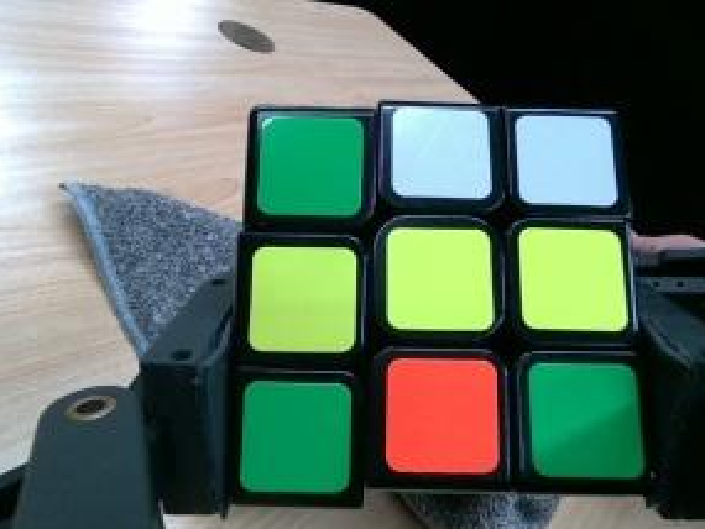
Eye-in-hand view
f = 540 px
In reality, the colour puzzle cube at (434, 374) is 63mm wide.
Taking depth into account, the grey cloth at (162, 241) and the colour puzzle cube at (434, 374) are 190mm apart.
